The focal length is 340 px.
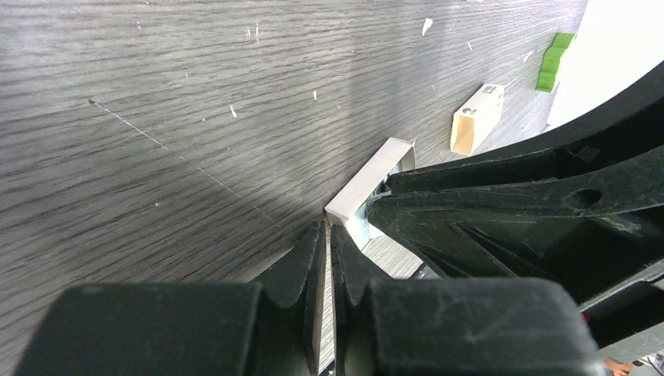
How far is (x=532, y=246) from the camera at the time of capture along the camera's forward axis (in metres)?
0.125

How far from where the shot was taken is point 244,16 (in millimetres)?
91

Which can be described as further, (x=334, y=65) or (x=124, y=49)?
(x=334, y=65)

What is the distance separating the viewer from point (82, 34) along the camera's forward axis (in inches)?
2.59

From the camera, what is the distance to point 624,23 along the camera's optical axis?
19.62 inches

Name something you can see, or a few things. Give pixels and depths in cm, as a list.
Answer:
- beige staple box [476,119]: 22.7 cm
- tray [368,176]: 15.8 cm

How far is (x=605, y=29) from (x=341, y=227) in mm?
621

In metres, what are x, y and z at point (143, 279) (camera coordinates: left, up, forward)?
(0.053, -0.025, 0.094)

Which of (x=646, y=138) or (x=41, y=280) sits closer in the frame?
(x=41, y=280)

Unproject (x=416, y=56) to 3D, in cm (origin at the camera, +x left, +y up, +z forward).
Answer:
(-4.2, 6.6, 16.8)

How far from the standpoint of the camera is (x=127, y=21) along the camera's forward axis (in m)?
0.071

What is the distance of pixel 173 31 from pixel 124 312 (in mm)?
69

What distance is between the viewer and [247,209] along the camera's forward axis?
115 mm

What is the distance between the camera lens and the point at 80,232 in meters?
0.077

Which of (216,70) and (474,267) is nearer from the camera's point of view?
(216,70)

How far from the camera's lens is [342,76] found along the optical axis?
13.0cm

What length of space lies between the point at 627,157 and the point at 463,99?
0.422 ft

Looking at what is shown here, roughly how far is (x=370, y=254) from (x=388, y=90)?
99 mm
